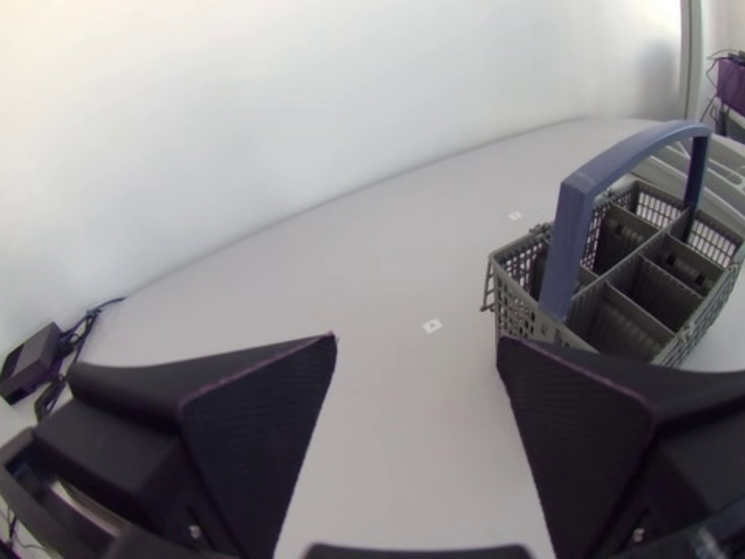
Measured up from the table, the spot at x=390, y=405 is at 0.0 centimetres.
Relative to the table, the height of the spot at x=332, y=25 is 31.8 centimetres.
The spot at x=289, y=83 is 23.6 centimetres above the table.
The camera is 29.1 centimetres above the table.
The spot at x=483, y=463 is 0.0 centimetres above the table.
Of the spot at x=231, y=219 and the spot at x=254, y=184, the spot at x=231, y=219 is lower.
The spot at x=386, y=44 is 25.8 centimetres above the table.
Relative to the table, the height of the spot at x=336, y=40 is 28.7 centimetres.
